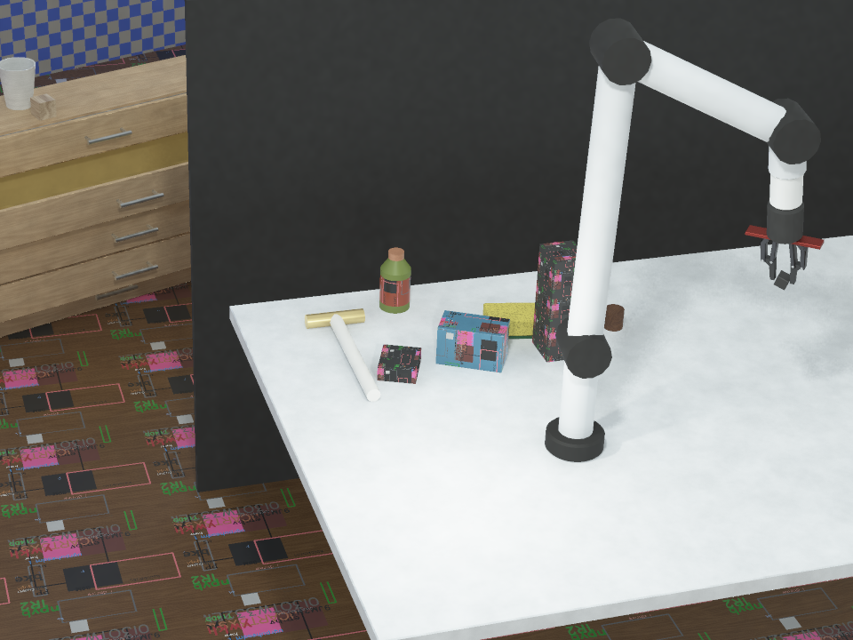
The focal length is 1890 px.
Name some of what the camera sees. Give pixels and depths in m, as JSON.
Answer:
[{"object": "hammer", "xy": [347, 344], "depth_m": 3.434}, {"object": "bottle", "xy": [394, 283], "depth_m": 3.557}]

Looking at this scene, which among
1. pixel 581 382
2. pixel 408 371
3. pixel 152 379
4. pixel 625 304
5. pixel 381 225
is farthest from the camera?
pixel 152 379

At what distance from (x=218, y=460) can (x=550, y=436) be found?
1.17 meters

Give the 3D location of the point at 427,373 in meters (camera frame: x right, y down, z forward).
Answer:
(0.002, 0.097, 3.404)

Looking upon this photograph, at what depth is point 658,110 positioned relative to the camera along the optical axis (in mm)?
4041

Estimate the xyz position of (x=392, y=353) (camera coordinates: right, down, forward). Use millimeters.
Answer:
(-62, 60, 3405)

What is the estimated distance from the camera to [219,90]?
371.2cm

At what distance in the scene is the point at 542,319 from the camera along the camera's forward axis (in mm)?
3448

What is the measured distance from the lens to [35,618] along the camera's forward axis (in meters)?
3.77

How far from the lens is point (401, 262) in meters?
3.55

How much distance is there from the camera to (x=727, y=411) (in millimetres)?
3335

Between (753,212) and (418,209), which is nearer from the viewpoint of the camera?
(418,209)

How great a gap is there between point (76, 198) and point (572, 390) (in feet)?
5.79

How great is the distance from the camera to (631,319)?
142.01 inches

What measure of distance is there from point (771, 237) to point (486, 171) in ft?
3.44

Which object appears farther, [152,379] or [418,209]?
[152,379]

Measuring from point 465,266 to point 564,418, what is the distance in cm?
97.4

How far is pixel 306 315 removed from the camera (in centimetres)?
351.7
